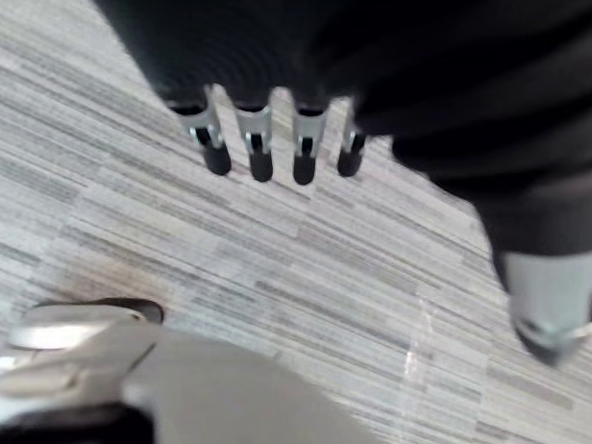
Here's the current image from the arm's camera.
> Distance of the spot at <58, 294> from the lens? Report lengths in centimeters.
47.7
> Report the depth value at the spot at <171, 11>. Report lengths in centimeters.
7.2
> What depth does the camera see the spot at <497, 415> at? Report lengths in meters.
0.728
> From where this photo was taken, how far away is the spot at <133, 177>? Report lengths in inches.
20.7
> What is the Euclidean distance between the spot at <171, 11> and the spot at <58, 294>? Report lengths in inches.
22.2
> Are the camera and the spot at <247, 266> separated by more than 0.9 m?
No.
